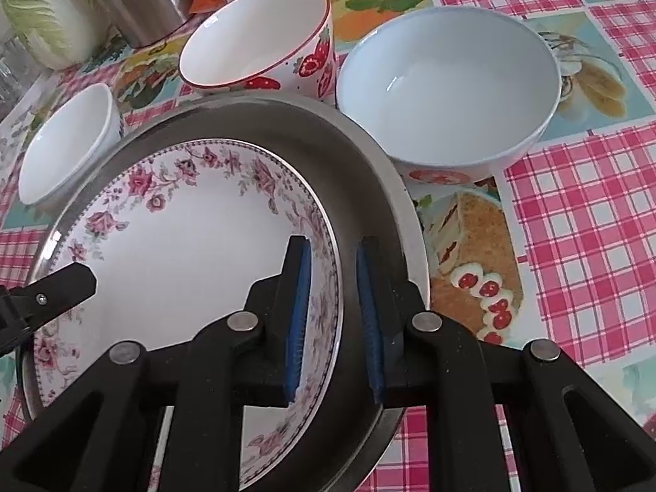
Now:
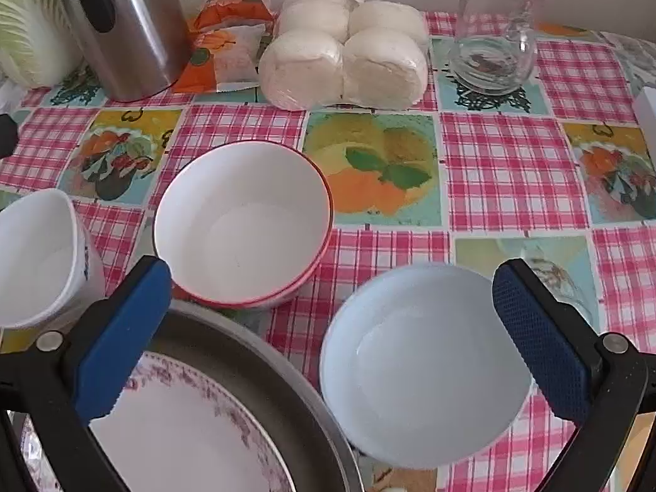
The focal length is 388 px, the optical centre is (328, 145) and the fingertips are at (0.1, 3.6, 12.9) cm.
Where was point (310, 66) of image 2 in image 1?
out of view
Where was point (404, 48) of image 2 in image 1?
out of view
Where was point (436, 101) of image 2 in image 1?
out of view
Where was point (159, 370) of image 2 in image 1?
[184, 165]
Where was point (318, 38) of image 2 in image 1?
out of view
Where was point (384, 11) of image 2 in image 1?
out of view
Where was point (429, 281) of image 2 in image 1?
[432, 22]
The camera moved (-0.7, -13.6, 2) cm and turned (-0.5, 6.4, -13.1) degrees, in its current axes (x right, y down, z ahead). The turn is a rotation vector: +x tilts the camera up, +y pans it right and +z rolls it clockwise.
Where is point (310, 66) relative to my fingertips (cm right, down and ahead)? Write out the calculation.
In image 1: out of view, so can't triangulate
Estimated depth ~ 31.3 cm
Right of the camera = (x - centre x) * depth / focal length = (310 - 328) * 31.3 / 388 = -1.5 cm
Down from the camera = (y - centre y) * depth / focal length = (66 - 145) * 31.3 / 388 = -6.4 cm
From the fingertips = (right, down, depth) - fingertips = (-1.5, -6.4, 31.3) - (0.1, 3.6, 12.9) = (-1.6, -10.0, 18.4) cm
Would closing now pinch that exact spot? no
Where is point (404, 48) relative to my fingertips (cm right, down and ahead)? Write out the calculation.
In image 1: out of view, so can't triangulate
Estimated depth ~ 30.6 cm
Right of the camera ~ 6.2 cm
Down from the camera ~ -8.0 cm
From the fingertips = (right, down, depth) - fingertips = (6.2, -8.0, 30.6) - (0.1, 3.6, 12.9) = (6.1, -11.6, 17.7) cm
Would closing now pinch that exact spot? no
